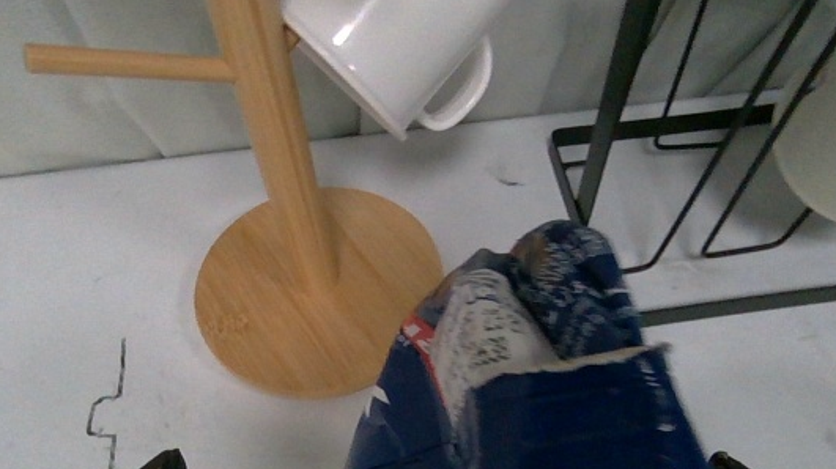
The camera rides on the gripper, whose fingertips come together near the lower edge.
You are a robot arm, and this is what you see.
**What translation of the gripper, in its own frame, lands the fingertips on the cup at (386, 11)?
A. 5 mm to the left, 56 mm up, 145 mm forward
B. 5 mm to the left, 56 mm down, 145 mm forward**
A

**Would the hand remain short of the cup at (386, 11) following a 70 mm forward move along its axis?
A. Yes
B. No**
A

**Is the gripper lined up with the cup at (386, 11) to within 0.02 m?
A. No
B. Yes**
A

